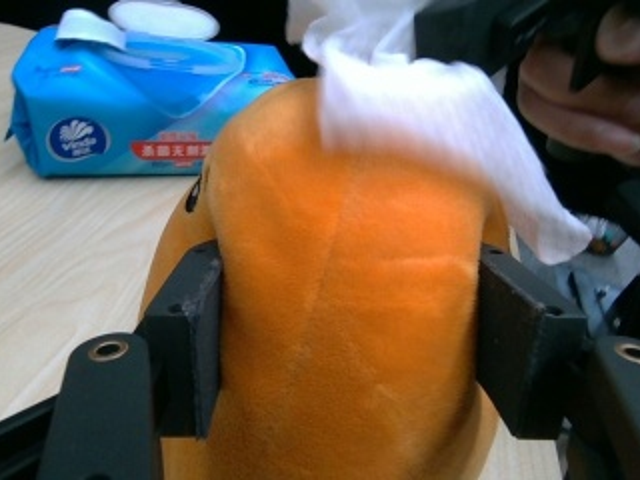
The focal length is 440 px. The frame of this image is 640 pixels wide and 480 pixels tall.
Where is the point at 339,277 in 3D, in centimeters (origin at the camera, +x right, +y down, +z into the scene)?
(0.3, 0.7, 7.8)

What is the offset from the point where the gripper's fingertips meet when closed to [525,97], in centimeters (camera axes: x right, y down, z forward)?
(8.4, -7.0, 7.8)

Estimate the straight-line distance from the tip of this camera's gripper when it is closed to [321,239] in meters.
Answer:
0.036

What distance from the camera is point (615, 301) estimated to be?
128.6 centimetres

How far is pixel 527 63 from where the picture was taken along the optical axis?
0.585 ft

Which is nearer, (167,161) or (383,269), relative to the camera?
(383,269)

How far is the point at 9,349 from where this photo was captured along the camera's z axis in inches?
7.36

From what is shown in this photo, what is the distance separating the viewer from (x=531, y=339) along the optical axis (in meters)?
0.070

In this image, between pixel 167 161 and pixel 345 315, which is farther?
pixel 167 161

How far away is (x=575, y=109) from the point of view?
17.9 centimetres

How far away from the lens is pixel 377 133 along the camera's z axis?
0.271 ft

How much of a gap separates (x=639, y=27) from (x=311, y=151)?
111 millimetres

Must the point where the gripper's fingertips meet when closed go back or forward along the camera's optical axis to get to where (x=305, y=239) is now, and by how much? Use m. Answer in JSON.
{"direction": "back", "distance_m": 0.034}

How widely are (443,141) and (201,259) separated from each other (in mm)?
53

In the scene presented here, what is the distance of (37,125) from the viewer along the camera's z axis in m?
0.256

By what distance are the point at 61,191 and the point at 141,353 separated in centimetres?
26.0

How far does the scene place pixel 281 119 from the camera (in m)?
0.088

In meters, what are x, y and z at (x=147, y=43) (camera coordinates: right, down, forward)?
(-0.122, -0.139, 0.300)

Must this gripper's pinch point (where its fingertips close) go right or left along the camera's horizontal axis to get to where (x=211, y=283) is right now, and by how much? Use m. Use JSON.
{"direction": "left", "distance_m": 0.025}

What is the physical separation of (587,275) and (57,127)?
1.535 meters

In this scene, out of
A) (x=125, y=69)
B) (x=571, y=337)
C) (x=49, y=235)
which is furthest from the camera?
(x=125, y=69)

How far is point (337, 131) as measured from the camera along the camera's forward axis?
83mm

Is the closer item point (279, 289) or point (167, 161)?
point (279, 289)

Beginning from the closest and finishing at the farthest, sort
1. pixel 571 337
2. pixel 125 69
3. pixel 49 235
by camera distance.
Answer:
pixel 571 337 < pixel 49 235 < pixel 125 69

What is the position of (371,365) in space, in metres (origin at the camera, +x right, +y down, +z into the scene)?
(0.009, 0.022, 0.076)

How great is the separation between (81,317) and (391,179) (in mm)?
186

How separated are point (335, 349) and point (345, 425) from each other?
1.3 cm
